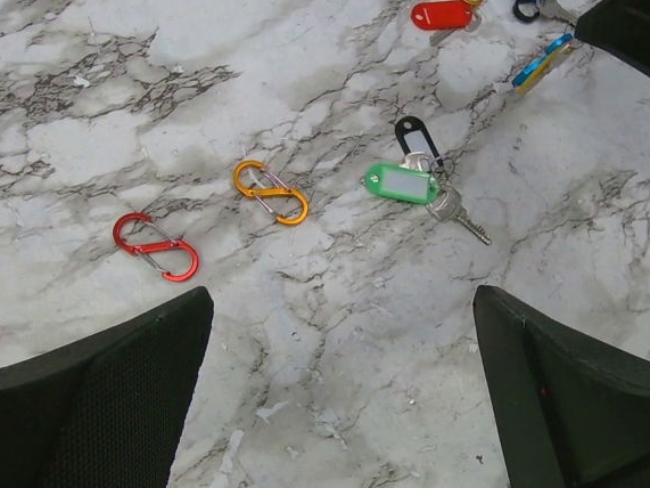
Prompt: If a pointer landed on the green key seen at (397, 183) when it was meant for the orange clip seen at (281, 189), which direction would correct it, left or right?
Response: Left.

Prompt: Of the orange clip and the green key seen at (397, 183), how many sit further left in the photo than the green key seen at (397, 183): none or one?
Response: One.

